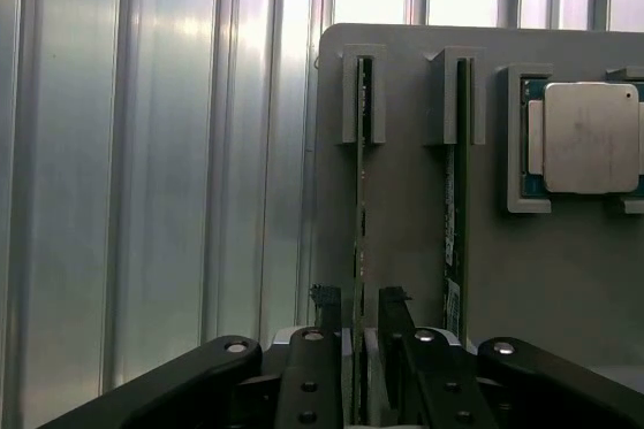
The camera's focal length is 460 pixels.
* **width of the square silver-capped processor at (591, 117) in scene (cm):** 4
